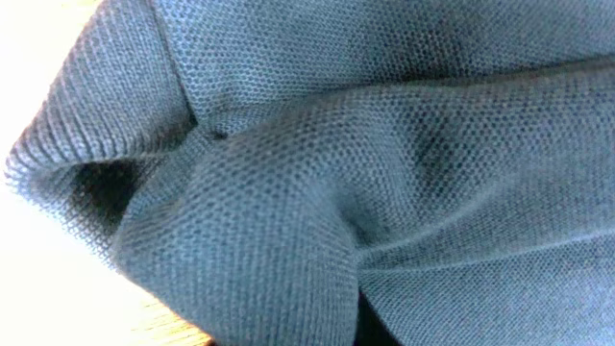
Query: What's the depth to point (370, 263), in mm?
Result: Roughly 85 mm from the viewpoint.
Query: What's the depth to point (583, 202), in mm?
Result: Roughly 82 mm from the viewpoint.
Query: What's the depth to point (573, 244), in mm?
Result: Roughly 92 mm from the viewpoint.
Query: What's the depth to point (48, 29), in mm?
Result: Roughly 68 mm from the viewpoint.
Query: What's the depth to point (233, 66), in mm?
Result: Roughly 73 mm from the viewpoint.
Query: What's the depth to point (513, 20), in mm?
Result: Roughly 75 mm from the viewpoint.
